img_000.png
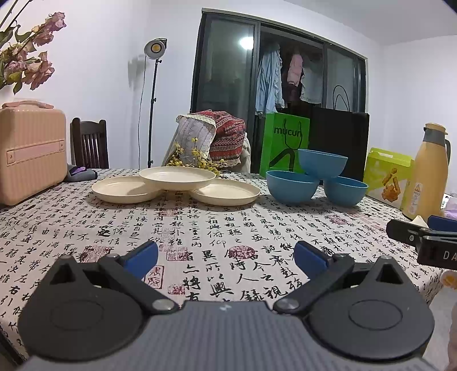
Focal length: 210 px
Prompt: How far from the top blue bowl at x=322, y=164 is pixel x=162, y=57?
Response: About 6.8 ft

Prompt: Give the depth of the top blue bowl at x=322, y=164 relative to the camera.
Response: About 1.7 ft

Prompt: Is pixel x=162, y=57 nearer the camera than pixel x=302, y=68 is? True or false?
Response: True

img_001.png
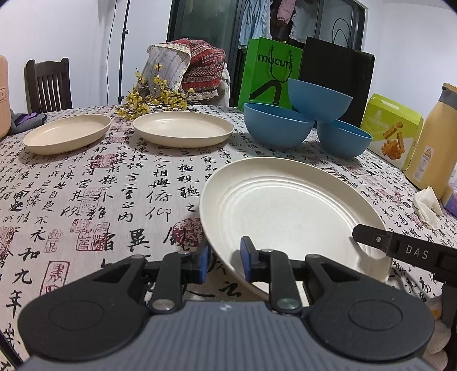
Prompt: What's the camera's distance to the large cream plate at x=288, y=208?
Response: About 0.7 ft

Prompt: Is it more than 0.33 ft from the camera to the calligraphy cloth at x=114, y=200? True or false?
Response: True

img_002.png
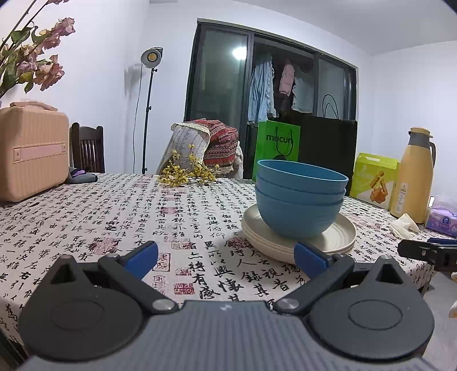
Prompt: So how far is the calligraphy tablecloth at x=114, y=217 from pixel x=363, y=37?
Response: About 12.6 ft

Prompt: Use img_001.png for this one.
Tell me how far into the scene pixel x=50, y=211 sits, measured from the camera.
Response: About 0.6 ft

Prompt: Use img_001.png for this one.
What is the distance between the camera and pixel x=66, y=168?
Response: About 0.8 ft

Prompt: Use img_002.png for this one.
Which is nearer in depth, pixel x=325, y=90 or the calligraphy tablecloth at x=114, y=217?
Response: The calligraphy tablecloth at x=114, y=217

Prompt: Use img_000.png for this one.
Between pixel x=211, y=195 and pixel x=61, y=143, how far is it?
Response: About 1.7 ft

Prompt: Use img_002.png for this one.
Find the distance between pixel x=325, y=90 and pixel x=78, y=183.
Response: About 10.0 ft

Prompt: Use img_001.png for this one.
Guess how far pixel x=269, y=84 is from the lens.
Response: About 2.1 ft

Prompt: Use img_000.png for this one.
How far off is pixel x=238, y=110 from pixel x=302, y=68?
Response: About 4.6 ft

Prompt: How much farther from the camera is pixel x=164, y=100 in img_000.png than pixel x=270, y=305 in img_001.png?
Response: 6.2 ft

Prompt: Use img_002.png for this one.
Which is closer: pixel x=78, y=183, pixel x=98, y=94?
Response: Pixel x=78, y=183

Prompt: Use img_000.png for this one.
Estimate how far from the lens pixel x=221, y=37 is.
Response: About 6.6 ft

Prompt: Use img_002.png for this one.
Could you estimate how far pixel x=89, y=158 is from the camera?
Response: About 3.5 ft

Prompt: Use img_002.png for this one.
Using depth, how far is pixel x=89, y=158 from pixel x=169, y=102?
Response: About 3.9 ft

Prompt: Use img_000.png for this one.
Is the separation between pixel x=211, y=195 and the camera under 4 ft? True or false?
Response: True

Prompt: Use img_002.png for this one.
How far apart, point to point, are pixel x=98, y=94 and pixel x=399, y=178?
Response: About 5.5 ft

